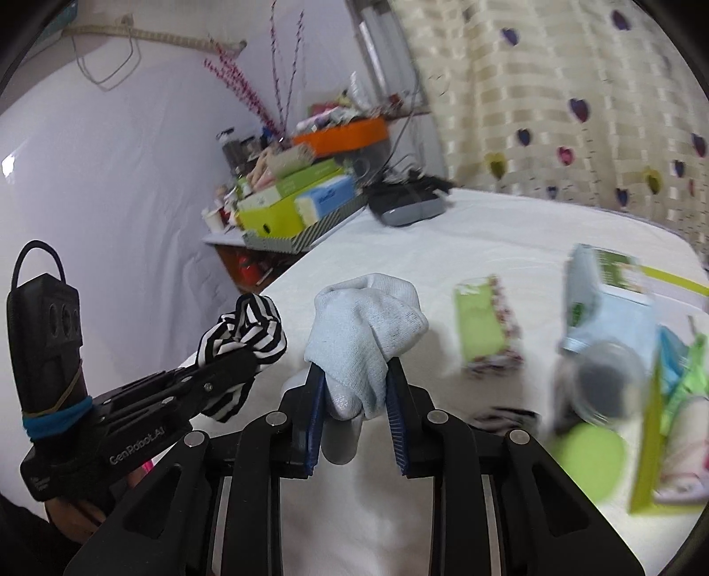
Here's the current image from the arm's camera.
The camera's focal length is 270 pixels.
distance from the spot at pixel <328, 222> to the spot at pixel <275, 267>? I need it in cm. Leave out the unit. 62.1
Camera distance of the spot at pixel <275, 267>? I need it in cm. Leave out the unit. 114.3
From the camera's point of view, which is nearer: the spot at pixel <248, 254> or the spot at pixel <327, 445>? spot at pixel <327, 445>
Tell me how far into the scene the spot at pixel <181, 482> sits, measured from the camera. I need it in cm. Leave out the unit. 4.6
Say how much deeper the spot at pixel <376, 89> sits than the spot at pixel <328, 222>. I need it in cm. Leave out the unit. 11.2
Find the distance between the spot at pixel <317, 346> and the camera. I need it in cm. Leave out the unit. 11.3
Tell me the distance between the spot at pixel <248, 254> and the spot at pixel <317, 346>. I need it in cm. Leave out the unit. 104.7
